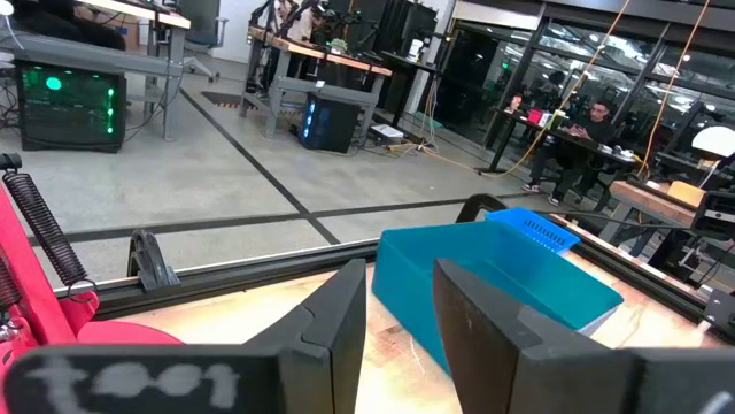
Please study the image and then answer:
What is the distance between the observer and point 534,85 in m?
4.225

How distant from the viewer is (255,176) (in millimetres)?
2492

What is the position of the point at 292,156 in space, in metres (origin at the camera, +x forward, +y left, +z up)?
(3.011, 0.627, 0.436)

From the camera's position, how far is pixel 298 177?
2677 millimetres

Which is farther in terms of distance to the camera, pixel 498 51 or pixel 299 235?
pixel 498 51

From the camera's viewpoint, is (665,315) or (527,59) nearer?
(665,315)

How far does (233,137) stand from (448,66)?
320.6 cm

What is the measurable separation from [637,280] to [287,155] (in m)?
2.682

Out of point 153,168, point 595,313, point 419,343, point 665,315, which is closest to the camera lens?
point 419,343

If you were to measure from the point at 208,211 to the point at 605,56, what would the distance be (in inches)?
160.82

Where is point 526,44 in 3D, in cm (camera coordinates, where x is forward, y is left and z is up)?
(424.3, -180.0, 191.3)

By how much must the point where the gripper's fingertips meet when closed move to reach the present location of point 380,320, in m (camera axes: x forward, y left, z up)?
(0.267, -0.001, -0.092)

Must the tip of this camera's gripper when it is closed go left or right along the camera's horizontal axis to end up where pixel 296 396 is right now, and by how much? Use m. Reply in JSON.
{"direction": "left", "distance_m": 0.018}

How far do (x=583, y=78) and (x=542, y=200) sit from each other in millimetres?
1312

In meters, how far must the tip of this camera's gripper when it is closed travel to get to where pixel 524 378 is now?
0.055

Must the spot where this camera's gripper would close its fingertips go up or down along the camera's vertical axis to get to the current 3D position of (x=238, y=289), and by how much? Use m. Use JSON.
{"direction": "down", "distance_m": 0.054}

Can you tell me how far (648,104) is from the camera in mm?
3577

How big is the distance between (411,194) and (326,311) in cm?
298.4

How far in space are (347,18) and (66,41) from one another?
2163mm

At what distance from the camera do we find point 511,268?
0.535 m

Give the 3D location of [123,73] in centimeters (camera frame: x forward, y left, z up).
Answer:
(219.3, 146.8, 82.1)

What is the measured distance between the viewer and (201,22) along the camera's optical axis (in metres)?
3.511

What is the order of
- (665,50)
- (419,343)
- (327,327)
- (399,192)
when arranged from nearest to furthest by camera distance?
1. (327,327)
2. (419,343)
3. (399,192)
4. (665,50)

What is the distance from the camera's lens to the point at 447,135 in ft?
16.505

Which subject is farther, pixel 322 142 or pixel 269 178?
pixel 322 142

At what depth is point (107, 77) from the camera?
6.814 ft

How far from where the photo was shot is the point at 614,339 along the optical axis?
1.554 ft
